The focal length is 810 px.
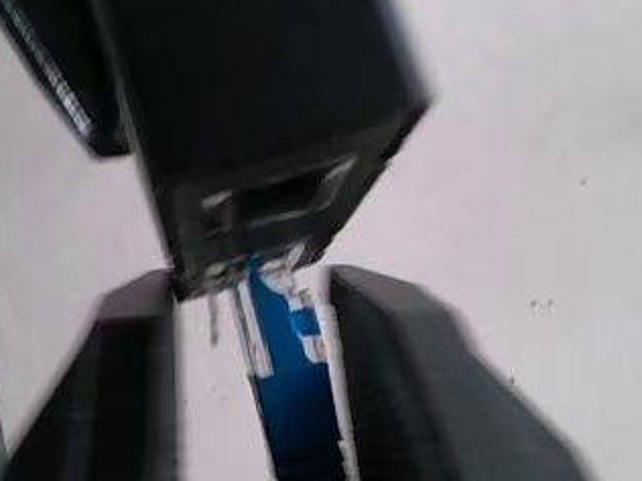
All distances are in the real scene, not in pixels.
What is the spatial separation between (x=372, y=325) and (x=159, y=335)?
0.071 ft

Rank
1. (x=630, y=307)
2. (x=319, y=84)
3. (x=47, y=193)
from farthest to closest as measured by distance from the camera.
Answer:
1. (x=47, y=193)
2. (x=630, y=307)
3. (x=319, y=84)

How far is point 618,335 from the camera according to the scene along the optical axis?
195mm

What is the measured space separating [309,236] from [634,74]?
160 millimetres

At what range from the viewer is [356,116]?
0.219ft

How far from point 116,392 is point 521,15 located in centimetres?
19.9

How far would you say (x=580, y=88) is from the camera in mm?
224

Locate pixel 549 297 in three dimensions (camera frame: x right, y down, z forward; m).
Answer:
(0.054, 0.014, 0.204)

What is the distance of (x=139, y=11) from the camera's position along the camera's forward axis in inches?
2.56

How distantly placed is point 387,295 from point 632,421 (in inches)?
4.64

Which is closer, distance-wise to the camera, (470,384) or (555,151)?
(470,384)

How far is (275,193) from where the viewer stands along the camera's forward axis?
0.240ft

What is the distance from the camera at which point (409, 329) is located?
3.23 inches

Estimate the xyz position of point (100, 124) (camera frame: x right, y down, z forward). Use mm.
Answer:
(-22, -12, 80)

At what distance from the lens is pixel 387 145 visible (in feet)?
0.238

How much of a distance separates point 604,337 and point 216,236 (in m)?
0.141

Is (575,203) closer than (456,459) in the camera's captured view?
No

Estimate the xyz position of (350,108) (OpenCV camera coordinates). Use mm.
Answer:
(2, -11, 67)

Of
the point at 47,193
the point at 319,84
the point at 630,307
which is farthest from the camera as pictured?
the point at 47,193

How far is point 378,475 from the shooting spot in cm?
7.8

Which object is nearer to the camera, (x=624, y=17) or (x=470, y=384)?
(x=470, y=384)

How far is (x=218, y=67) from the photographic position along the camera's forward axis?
66mm
